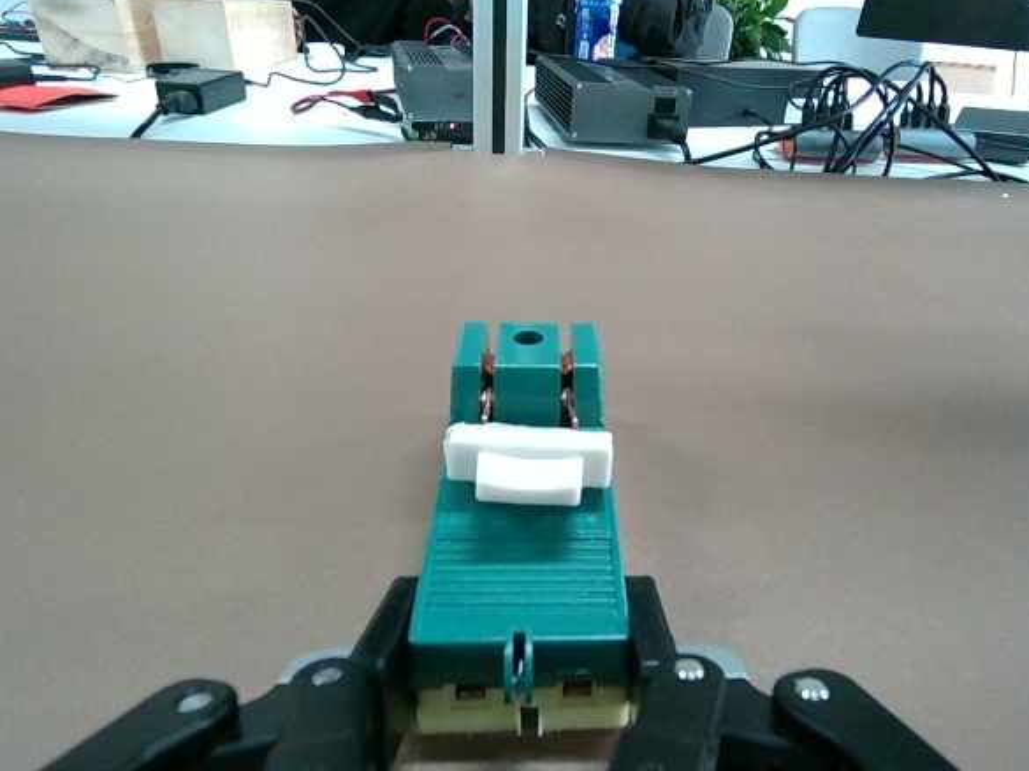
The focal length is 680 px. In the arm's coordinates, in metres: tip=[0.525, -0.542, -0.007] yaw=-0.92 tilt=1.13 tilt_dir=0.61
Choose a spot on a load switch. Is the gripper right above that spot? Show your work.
Load switch: pixel (528, 479)
Where the gripper would land: (525, 614)
Gap right in the picture ≈ 0.000 m
Gap up in the picture ≈ 0.003 m
Picture right, in the arm's axes = (cos(yaw), sin(yaw)) = (cos(-0.92), sin(-0.92)) = (0.606, -0.796)
Picture up, in the arm's axes = (-sin(yaw), cos(yaw)) = (0.796, 0.606)
Move = gap right · picture right + gap up · picture up = 0.000 · (0.606, -0.796) + 0.003 · (0.796, 0.606) = (0.002, 0.002) m
Target = tip + move = (0.525, -0.542) + (0.002, 0.002) = (0.527, -0.540) m
Distance to move = √(0.002² + 0.002²) = 0.003 m
Lined up (within 0.02 m)? 0.003 < 0.02, so yes
